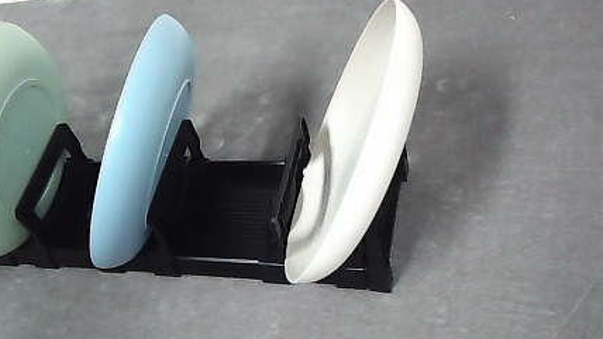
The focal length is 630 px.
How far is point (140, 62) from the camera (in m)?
0.395
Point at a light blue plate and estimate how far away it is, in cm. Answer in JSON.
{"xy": [154, 101], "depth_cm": 40.4}
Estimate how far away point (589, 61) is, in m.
0.530
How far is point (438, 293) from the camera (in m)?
0.461
